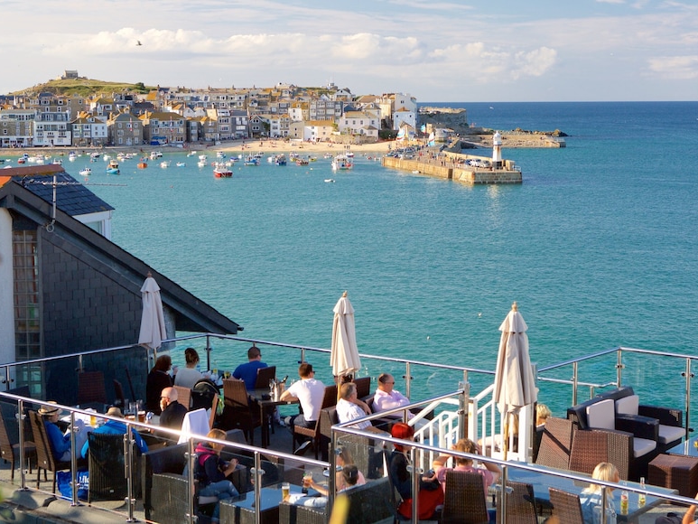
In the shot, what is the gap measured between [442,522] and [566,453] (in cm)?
260

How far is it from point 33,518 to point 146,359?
12.5 ft

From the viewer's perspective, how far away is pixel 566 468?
33.2ft

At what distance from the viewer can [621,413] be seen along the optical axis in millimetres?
10935

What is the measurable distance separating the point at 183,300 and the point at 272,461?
21.5 ft

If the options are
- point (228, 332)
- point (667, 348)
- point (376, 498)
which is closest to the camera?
point (376, 498)

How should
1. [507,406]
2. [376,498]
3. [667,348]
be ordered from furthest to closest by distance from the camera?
[667,348]
[507,406]
[376,498]

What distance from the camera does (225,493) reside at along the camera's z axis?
828cm

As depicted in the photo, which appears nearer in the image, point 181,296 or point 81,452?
point 81,452

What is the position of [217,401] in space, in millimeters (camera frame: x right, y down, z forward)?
(-1417, 1500, 10966)

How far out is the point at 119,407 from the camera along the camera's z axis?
37.6 feet

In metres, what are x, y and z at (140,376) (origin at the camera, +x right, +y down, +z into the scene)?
(-2.59, 1.42, 12.63)

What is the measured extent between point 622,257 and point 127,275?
4349cm

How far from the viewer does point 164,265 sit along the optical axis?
51606 mm

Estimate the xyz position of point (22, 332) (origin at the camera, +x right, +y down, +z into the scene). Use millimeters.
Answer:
(-4000, 857, 12439)

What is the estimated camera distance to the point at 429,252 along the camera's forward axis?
5647 cm

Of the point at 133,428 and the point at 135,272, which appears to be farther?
the point at 135,272

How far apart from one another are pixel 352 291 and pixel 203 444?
35.2 meters

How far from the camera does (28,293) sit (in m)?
12.5

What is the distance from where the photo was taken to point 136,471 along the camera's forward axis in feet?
28.5

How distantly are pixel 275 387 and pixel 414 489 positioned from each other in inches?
169

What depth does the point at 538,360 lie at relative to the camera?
30.9 m

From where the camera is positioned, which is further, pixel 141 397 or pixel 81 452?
pixel 141 397
